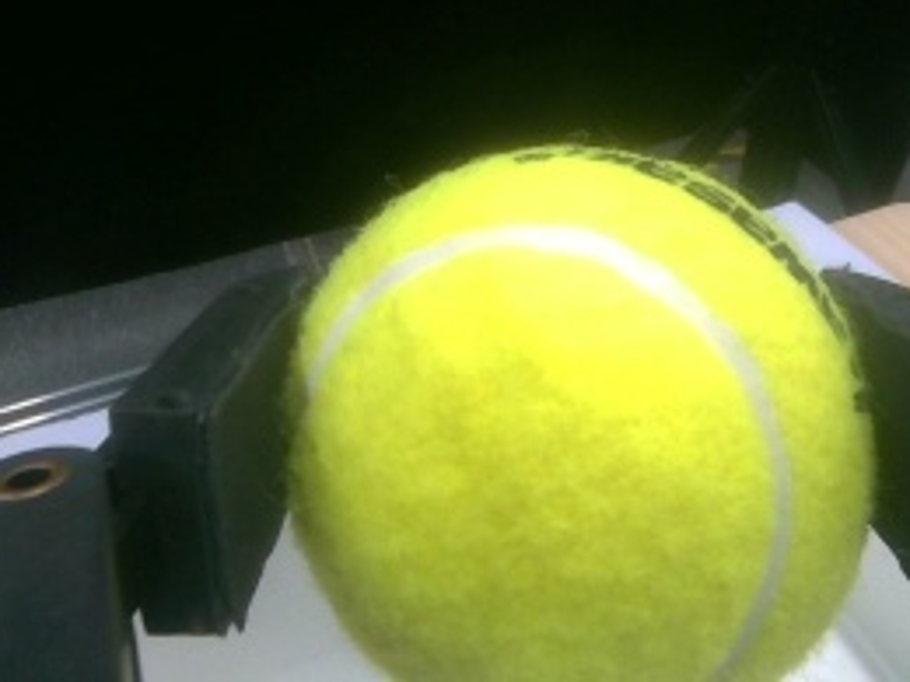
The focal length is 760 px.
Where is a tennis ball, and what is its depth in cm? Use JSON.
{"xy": [582, 452], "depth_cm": 6.4}
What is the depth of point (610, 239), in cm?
7.3
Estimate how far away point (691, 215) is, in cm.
7.7
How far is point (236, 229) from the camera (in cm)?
116.9
